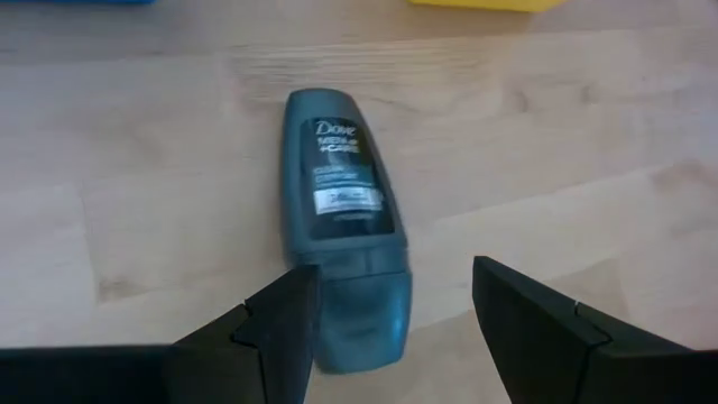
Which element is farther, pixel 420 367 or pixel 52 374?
pixel 420 367

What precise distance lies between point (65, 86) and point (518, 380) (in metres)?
0.18

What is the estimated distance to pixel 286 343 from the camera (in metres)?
0.07

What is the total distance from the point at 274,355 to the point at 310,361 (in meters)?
0.03

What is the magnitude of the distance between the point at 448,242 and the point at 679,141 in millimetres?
193

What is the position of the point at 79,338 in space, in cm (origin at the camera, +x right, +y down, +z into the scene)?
(-10.2, 4.8, 13.0)

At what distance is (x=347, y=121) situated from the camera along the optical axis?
147 mm

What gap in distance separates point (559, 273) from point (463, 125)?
3.79 inches

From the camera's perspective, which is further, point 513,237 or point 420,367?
point 513,237

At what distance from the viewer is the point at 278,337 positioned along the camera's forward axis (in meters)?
0.07

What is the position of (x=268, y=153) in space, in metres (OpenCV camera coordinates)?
(-0.041, -0.023, 0.159)

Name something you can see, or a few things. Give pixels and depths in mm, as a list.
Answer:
- grey Dove roll-on deodorant (342, 225): 126 mm

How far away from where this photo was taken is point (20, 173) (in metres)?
0.13

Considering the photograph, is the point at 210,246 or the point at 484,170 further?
the point at 484,170

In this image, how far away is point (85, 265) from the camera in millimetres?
134

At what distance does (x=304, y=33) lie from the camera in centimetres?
17.2

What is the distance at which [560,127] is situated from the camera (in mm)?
212

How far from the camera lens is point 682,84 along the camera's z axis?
252 millimetres
